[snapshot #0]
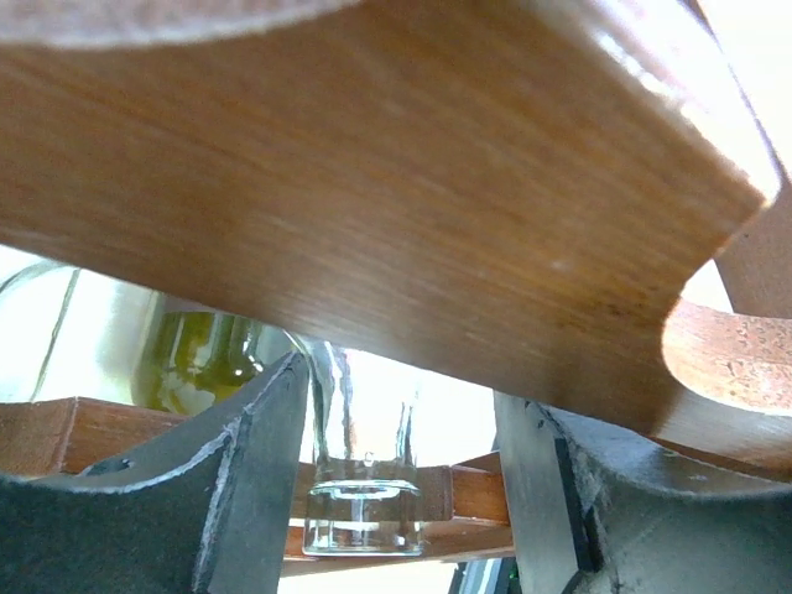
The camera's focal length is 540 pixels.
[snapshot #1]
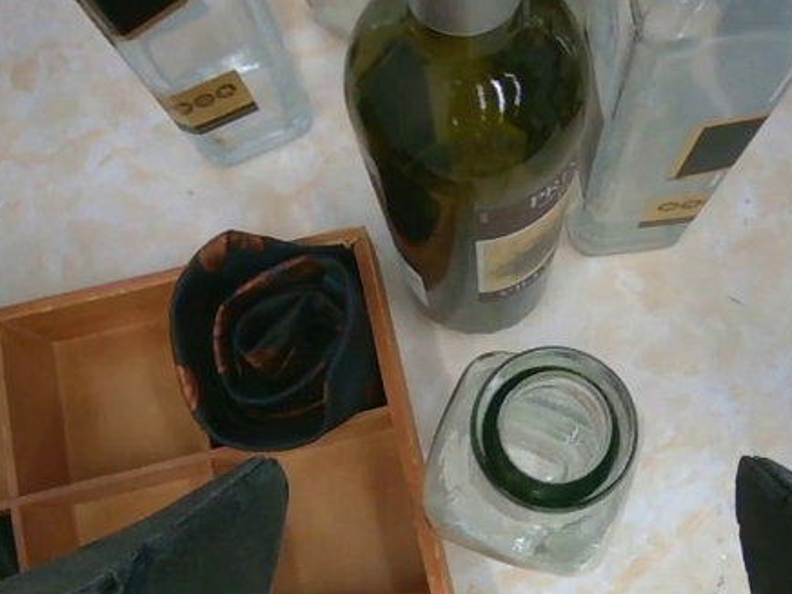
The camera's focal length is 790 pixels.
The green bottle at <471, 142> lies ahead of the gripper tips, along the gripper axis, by 0.107 m.
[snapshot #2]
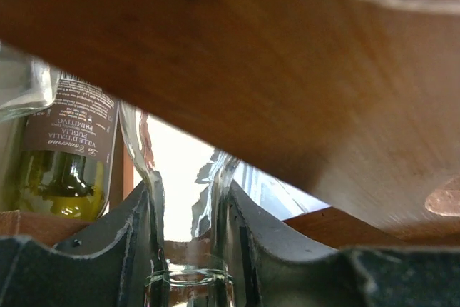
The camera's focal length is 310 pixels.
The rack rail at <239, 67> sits 0.112 m from the gripper's fingertips.
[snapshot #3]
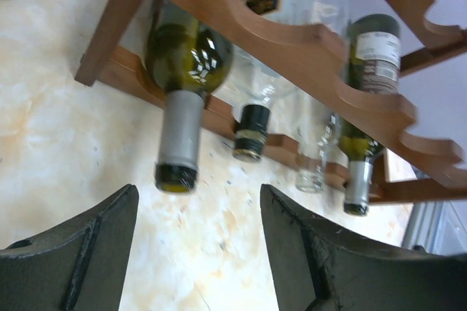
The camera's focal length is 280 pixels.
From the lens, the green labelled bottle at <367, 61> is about 0.386 m away.
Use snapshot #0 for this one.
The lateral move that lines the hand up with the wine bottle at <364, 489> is 0.008 m left.
